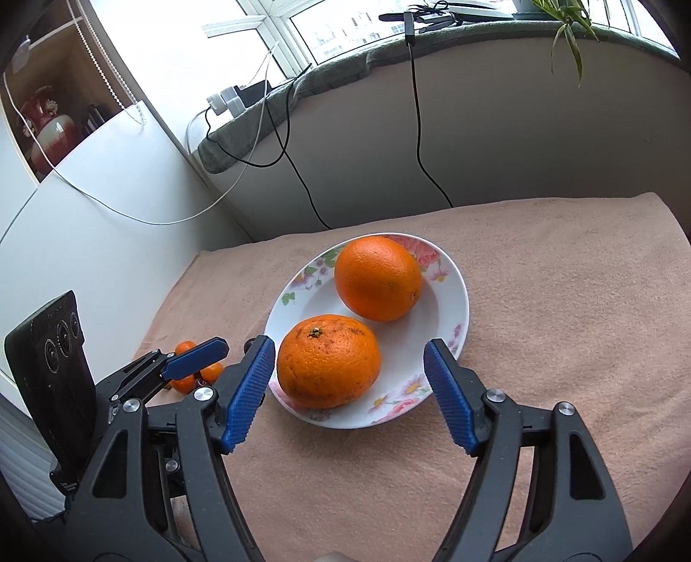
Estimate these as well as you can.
- Given 61 cm, is the spot at (328,282) nearer the camera than that? Format: JSON
- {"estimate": true}
- Between the spot at (193,135) and the spot at (293,290), which is further from where the shot was taken? Format: JSON
- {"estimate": "spot at (193,135)"}
- From this vantage point, how far off is the spot at (174,158)? Report lengths in cm. Format: JSON
- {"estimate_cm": 48.1}
- How distant is the spot at (193,135) from the spot at (349,426)? Report lengths in cm. Format: JSON
- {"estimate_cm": 66.3}
- Pick the nearer of the spot at (495,94) and the spot at (300,336). Format: JSON
- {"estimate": "spot at (300,336)"}
